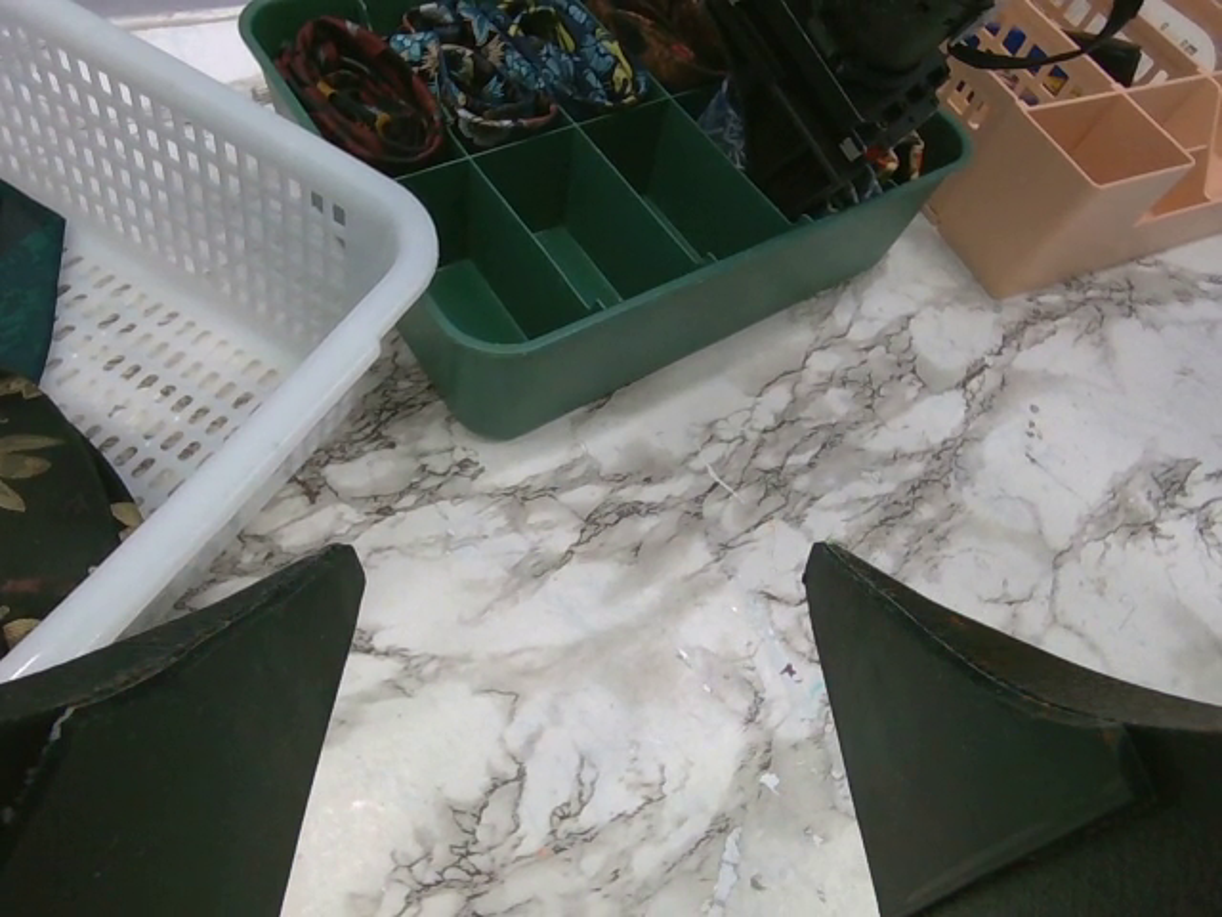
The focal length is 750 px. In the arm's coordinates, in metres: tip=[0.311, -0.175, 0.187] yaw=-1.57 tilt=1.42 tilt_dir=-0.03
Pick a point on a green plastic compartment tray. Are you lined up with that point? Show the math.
Green plastic compartment tray: pixel (608, 247)
Going straight down, the gripper lands at: (524, 740)
Gap right in the image ≈ 0.027 m
Gap up in the image ≈ 0.241 m
Image right, in the arm's axes = (cos(yaw), sin(yaw)) = (cos(-1.57), sin(-1.57)) = (0.001, -1.000)
Image up, in the arm's axes = (-sin(yaw), cos(yaw)) = (1.000, 0.001)
Move = gap right × image right + gap up × image up = 0.027 × (0.001, -1.000) + 0.241 × (1.000, 0.001) = (0.241, -0.027) m
Target = tip + move = (0.311, -0.175) + (0.241, -0.027) = (0.552, -0.202) m
Length of the move = √(0.241² + (-0.027)²) = 0.243 m
Lined up (within 0.02 m)? 0.243 ≥ 0.02, so no
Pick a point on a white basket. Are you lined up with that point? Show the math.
White basket: pixel (243, 262)
Going straight down, the gripper lands at: (524, 740)
Gap right in the image ≈ -0.139 m
Gap up in the image ≈ 0.187 m
Image right, in the arm's axes = (cos(yaw), sin(yaw)) = (cos(-1.57), sin(-1.57)) = (0.001, -1.000)
Image up, in the arm's axes = (-sin(yaw), cos(yaw)) = (1.000, 0.001)
Move = gap right × image right + gap up × image up = -0.139 × (0.001, -1.000) + 0.187 × (1.000, 0.001) = (0.187, 0.139) m
Target = tip + move = (0.311, -0.175) + (0.187, 0.139) = (0.498, -0.036) m
Length of the move = √(0.187² + 0.139²) = 0.233 m
Lined up (within 0.02 m)? 0.233 ≥ 0.02, so no
